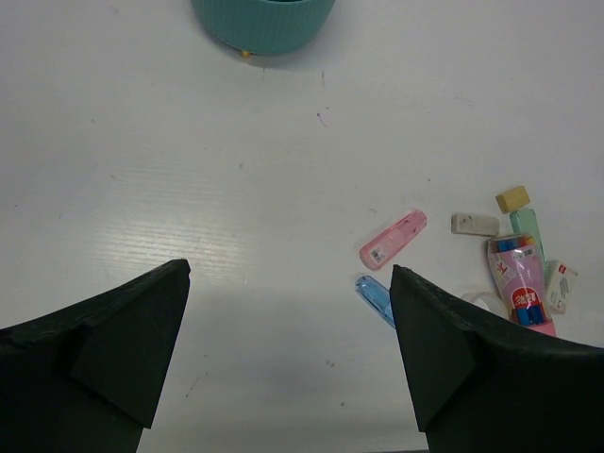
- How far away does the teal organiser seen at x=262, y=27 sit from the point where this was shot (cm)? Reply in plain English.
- The teal organiser seen at x=262, y=27 has a depth from the camera of 32.2 cm.
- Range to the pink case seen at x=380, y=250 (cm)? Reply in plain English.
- The pink case seen at x=380, y=250 sits 37.2 cm from the camera.
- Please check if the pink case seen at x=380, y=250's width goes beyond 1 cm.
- yes
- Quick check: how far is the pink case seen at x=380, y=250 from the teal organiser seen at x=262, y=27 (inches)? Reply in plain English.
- The real-world distance between the pink case seen at x=380, y=250 and the teal organiser seen at x=262, y=27 is approximately 9.2 in.
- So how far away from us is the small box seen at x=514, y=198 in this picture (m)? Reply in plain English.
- The small box seen at x=514, y=198 sits 0.417 m from the camera.
